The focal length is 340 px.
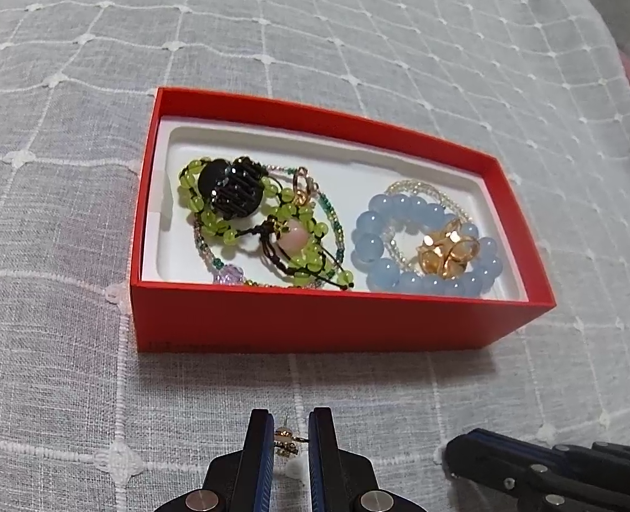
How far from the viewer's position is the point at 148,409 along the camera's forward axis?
0.134 meters

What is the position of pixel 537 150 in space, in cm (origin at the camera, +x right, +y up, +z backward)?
(23.8, 12.0, -38.4)

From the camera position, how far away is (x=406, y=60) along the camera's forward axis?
394 millimetres

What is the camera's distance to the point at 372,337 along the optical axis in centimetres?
16.4

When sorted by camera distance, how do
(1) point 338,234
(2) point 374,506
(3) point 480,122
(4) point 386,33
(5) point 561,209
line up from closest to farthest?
(2) point 374,506, (1) point 338,234, (5) point 561,209, (3) point 480,122, (4) point 386,33

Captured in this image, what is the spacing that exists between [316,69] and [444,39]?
0.992 ft

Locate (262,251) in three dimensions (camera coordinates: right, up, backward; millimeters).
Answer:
(-19, 2, -147)

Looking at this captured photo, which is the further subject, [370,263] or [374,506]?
[370,263]

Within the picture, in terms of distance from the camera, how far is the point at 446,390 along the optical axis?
18.6 cm

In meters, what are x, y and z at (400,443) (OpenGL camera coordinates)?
(0.038, -0.081, -0.162)

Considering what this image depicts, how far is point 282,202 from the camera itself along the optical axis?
0.518 ft

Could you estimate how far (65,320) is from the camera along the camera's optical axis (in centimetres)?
14.0

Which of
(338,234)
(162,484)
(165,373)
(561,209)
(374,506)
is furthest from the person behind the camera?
(561,209)

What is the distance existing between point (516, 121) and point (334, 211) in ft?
1.160

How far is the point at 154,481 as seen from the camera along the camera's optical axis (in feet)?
0.393

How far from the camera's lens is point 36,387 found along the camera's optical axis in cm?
12.1

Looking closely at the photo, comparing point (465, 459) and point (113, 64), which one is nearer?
point (465, 459)

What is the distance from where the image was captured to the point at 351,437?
157 millimetres

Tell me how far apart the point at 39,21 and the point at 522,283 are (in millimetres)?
406

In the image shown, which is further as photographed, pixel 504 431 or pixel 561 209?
pixel 561 209

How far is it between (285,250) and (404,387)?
0.087 metres

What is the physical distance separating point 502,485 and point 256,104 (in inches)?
7.37

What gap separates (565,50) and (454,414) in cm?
67.8
